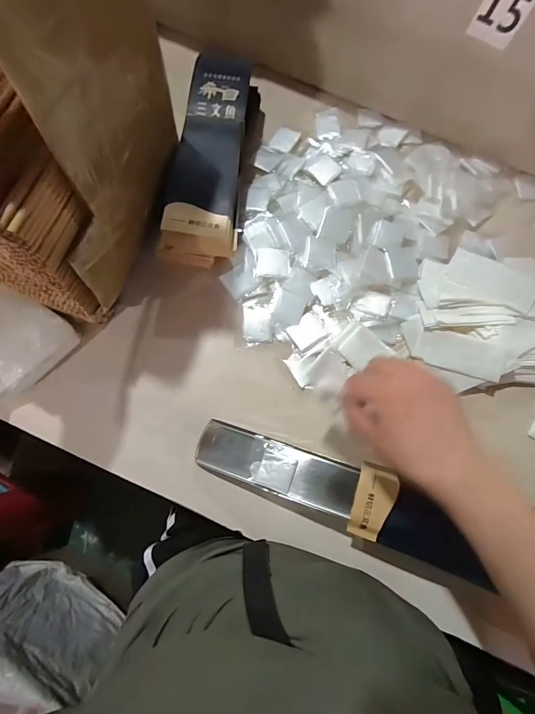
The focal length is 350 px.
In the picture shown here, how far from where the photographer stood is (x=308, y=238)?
458 millimetres

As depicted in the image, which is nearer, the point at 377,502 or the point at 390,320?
the point at 377,502

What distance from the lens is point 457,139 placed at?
515mm

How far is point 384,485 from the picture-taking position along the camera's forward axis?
353 mm

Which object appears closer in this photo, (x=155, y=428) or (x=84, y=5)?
(x=84, y=5)

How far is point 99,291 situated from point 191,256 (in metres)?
0.12

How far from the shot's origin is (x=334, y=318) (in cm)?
44.7

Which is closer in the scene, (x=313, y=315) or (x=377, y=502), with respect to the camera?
(x=377, y=502)

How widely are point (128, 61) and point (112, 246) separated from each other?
0.16 m

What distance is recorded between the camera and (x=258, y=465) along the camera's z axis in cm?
39.0

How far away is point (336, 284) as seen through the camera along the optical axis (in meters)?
0.45

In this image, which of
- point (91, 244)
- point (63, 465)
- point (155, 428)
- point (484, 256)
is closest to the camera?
point (91, 244)

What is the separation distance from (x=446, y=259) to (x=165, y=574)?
1.686ft

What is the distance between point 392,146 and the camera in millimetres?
509

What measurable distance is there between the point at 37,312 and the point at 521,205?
25.00 inches

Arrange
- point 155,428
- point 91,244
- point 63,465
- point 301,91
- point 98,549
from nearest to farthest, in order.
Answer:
point 91,244 → point 155,428 → point 301,91 → point 63,465 → point 98,549

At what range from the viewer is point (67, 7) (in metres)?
0.24

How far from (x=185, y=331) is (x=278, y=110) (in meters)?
0.38

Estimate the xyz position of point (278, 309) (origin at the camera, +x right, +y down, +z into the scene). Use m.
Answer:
(0.014, -0.061, 0.450)

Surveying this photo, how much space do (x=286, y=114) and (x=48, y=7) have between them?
1.281 ft

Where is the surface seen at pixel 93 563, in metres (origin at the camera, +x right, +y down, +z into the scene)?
(-0.452, 0.536, 0.920)

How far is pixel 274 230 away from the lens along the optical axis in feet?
1.51

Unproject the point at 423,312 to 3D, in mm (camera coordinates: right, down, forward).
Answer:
(196, -56, 443)
